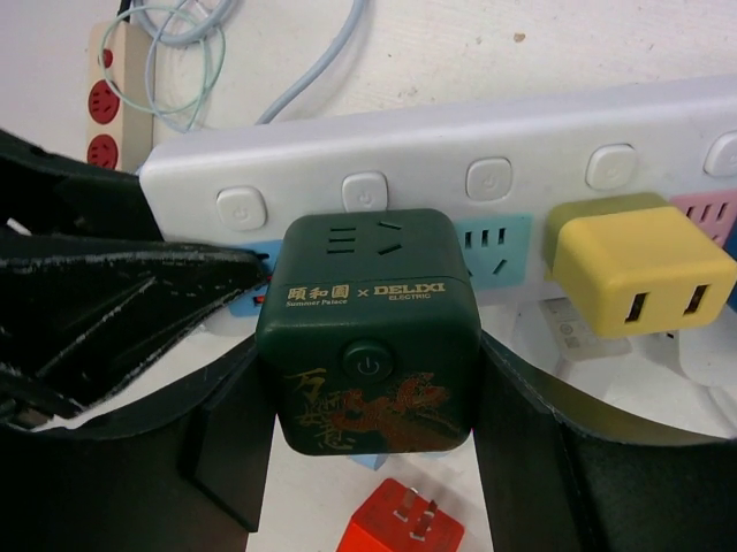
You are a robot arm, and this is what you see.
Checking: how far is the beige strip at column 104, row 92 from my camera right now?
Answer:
Approx. 36.8 centimetres.
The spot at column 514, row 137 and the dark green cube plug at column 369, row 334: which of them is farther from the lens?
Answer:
The spot at column 514, row 137.
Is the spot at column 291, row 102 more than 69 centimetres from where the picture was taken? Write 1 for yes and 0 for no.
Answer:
0
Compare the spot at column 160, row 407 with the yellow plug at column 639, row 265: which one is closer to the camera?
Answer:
The spot at column 160, row 407.
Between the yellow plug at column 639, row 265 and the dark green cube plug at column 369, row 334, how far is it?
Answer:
Approx. 7.9 centimetres.
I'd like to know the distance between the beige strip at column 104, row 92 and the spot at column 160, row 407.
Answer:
Approx. 38.7 centimetres.
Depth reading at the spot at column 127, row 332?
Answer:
Approx. 15.7 centimetres.
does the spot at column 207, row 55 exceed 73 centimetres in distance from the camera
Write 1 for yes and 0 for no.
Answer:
0
